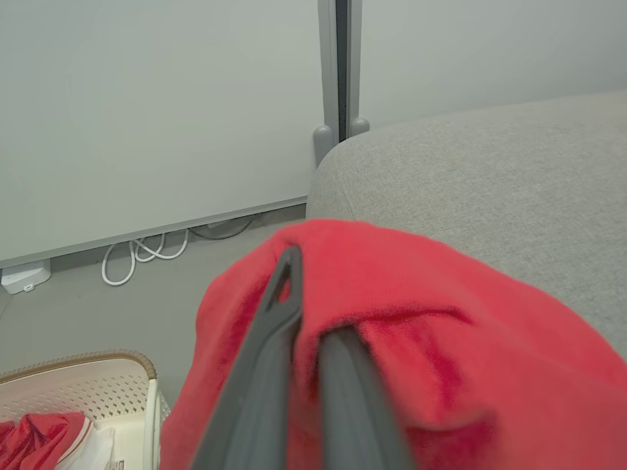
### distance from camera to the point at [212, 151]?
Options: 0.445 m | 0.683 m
0.683 m

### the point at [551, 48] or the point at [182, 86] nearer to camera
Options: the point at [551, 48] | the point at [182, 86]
the point at [182, 86]

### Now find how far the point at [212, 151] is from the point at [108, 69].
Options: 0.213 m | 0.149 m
0.213 m

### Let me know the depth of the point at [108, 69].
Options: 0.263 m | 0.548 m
0.548 m

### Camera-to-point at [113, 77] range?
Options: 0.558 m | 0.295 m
0.558 m

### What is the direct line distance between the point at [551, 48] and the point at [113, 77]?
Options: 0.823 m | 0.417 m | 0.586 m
0.823 m

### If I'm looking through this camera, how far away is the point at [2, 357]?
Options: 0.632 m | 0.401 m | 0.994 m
0.632 m

